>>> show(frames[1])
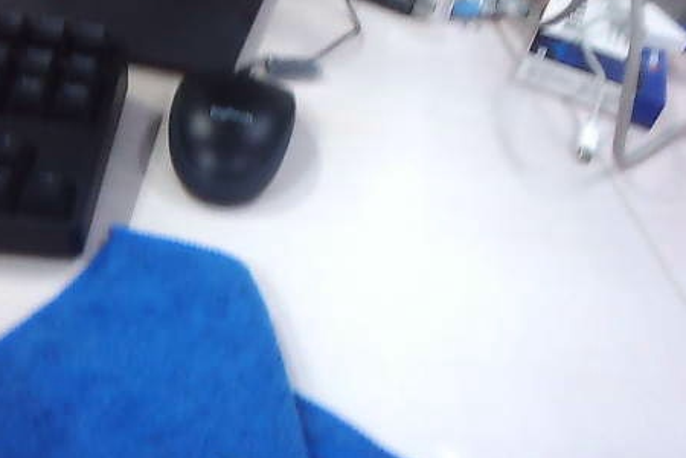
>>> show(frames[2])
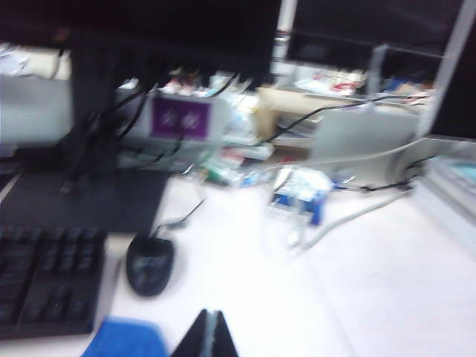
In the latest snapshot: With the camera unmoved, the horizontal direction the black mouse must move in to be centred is right.
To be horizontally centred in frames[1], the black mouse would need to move right.
